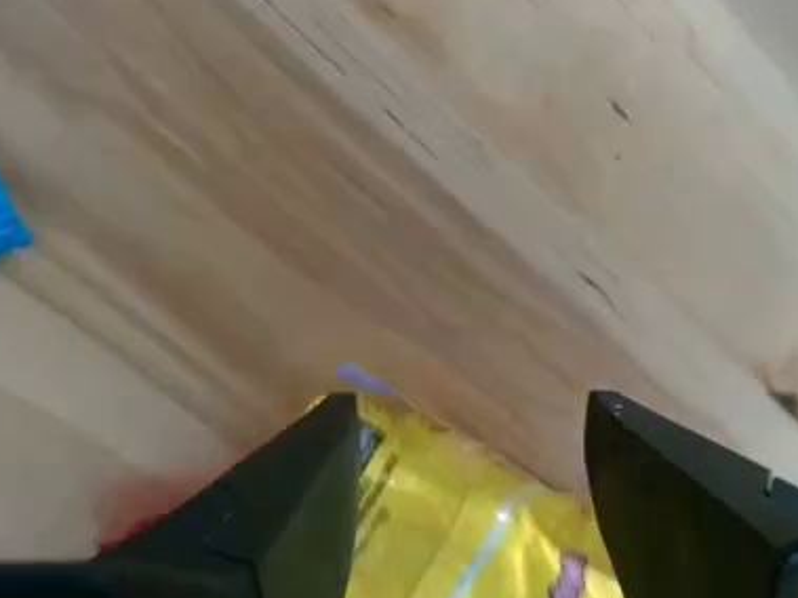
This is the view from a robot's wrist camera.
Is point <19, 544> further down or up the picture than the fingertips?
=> Down.
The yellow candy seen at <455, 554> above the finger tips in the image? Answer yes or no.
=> No.
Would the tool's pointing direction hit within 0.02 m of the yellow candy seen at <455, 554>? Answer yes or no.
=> No.
